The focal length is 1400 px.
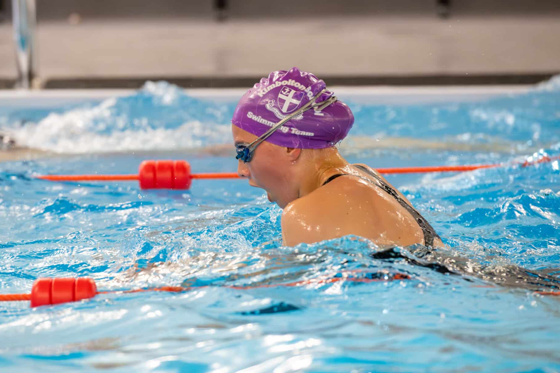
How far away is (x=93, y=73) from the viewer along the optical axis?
21.4 m

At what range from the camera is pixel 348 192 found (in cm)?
517

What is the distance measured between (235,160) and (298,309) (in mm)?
7383

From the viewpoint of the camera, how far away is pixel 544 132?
14.1 m

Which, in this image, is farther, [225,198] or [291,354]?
[225,198]

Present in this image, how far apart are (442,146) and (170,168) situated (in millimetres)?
3926

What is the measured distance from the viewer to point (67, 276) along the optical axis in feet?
20.1

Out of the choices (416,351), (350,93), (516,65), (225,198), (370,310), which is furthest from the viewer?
(516,65)

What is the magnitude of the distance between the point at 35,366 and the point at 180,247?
2.35m

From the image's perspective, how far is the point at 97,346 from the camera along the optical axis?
4.40 m

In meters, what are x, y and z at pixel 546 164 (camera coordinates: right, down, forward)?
(1.98, -0.16, 10.41)

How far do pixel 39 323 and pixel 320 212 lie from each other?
1075 mm

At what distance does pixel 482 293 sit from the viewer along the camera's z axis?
4.94 metres

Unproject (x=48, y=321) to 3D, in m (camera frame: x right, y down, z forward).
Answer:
(-0.81, 0.47, 4.89)

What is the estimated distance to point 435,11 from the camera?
24.5 m

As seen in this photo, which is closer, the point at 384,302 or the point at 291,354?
the point at 291,354

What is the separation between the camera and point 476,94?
55.9 feet

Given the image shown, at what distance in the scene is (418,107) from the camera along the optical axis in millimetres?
16563

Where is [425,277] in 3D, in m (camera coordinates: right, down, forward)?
(0.53, 0.33, 5.12)

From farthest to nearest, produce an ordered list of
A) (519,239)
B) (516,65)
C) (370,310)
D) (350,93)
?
(516,65) → (350,93) → (519,239) → (370,310)

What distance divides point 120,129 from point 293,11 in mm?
10721

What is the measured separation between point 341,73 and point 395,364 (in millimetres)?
17759

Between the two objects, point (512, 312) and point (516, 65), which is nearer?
point (512, 312)
